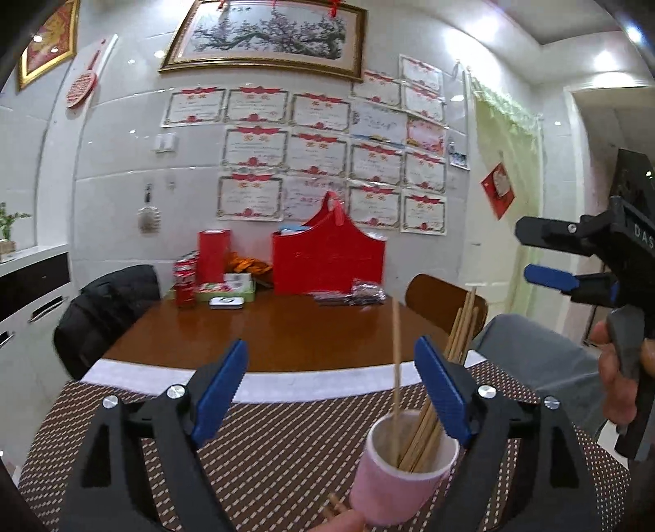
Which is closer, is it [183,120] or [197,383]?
[197,383]

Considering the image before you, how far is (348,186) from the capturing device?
1.03 metres

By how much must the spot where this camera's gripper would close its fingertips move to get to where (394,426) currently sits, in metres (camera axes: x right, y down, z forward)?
(0.059, 0.102, 0.063)

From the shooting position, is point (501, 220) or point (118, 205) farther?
point (501, 220)

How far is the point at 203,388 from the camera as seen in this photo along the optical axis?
0.237 ft

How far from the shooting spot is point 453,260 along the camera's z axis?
4.150 ft

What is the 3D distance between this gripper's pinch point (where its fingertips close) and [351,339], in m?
0.46

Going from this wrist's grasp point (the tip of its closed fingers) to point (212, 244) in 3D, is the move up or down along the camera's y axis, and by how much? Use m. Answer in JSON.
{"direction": "up", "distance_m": 0.142}

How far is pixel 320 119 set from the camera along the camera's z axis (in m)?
0.93

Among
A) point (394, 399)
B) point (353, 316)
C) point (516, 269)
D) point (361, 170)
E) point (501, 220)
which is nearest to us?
point (394, 399)

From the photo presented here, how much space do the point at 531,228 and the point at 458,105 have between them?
147.8cm

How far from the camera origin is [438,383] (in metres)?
0.08

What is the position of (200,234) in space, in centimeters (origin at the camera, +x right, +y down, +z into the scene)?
(-44.9, -14.0, 79.0)

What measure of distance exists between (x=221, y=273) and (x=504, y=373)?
899 millimetres

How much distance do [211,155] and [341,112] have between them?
1.919 ft

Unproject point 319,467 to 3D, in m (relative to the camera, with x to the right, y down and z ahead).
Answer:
(-0.012, 0.224, 0.232)

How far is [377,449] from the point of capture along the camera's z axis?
0.18m

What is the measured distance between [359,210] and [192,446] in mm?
1082

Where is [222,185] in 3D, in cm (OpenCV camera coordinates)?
(-42.9, -35.5, 89.8)

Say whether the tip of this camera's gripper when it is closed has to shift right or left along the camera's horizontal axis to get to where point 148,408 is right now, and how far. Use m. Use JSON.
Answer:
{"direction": "left", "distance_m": 0.059}

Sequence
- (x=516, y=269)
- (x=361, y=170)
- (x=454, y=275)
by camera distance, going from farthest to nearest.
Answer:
(x=516, y=269), (x=454, y=275), (x=361, y=170)

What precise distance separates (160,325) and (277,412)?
0.40 metres

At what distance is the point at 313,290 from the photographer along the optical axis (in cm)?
89.5

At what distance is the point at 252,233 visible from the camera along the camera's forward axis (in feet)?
3.20

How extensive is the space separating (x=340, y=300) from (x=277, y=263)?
24.8cm

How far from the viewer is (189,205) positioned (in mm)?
877

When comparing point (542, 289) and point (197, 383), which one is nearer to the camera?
point (197, 383)
